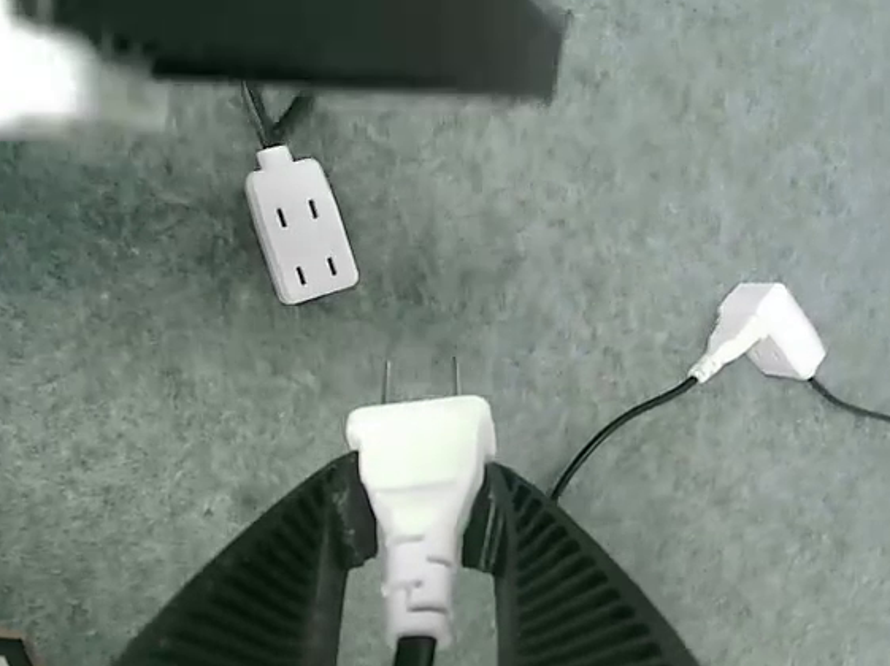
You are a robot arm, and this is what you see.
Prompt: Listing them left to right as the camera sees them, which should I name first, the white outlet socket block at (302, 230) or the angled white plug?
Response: the white outlet socket block

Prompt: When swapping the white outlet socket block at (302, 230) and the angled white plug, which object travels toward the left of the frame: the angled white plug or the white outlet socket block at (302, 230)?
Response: the angled white plug

